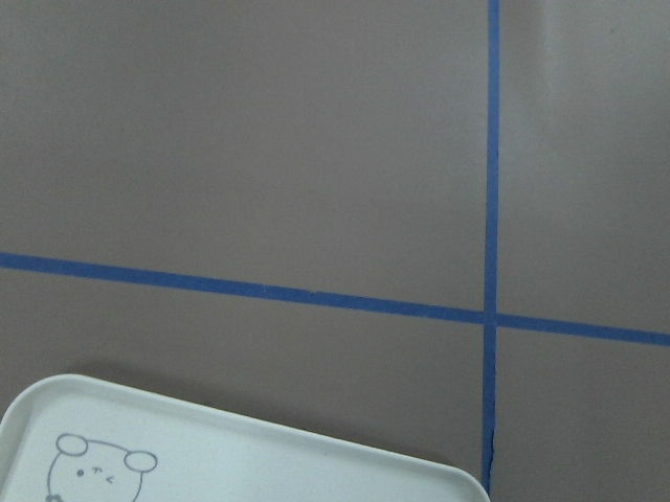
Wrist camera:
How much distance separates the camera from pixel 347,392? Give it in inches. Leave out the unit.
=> 11.1
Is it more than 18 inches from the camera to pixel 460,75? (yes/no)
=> no
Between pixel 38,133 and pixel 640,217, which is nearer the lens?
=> pixel 38,133
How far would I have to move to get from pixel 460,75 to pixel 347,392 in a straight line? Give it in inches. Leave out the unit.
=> 8.4
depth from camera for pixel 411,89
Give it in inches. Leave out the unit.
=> 12.2
